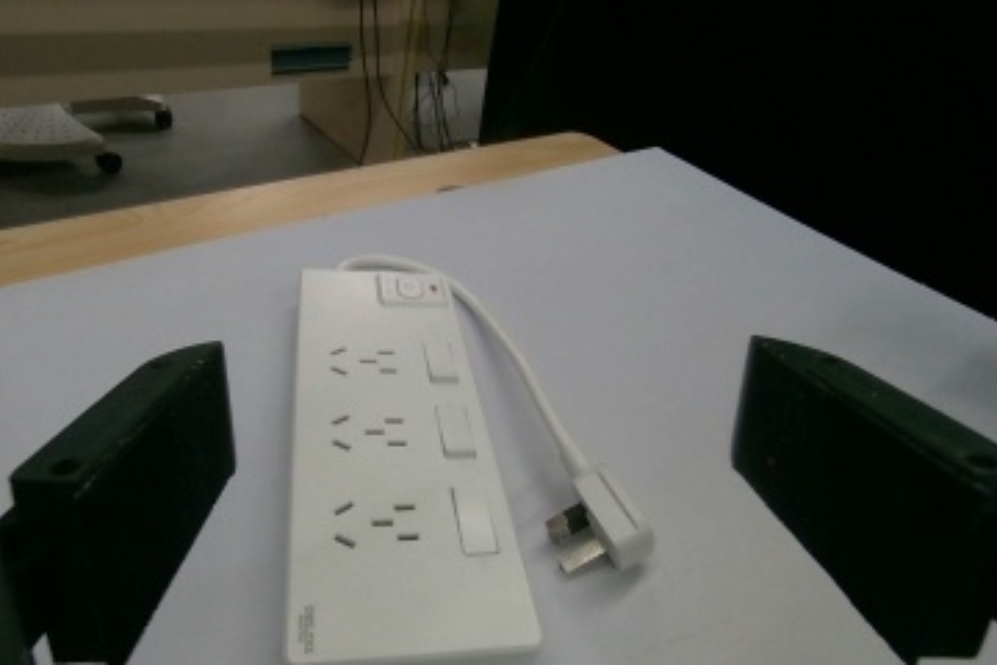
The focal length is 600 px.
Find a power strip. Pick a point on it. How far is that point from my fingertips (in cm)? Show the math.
Where the fingertips would meet: at (472, 372), depth ≈ 11.4 cm
Power strip: at (405, 586), depth ≈ 20.7 cm
Ahead = object depth − fingertip depth = 20.7 − 11.4 = 9.3 cm
Right of the fingertips ≈ -1.5 cm
Down from the fingertips ≈ 8.0 cm
Distance = √(ahead² + right² + down²) = √(9.3² + (-1.5)² + 8.0²) = 12.4 cm
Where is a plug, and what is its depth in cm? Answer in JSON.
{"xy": [605, 519], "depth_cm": 23.1}
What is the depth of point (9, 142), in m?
1.54
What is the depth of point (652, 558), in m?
0.26
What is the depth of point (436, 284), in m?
0.34
